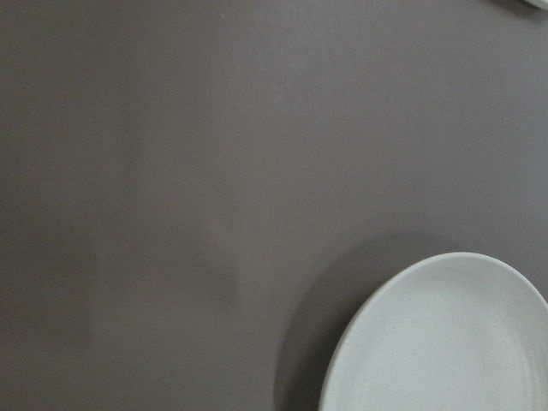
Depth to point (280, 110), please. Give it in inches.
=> 9.2 in
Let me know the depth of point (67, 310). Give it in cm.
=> 18.5 cm
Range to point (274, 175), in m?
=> 0.229 m
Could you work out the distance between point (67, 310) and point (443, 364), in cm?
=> 22.6 cm
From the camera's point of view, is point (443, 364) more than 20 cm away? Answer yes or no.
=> Yes
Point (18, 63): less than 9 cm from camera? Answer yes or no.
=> No
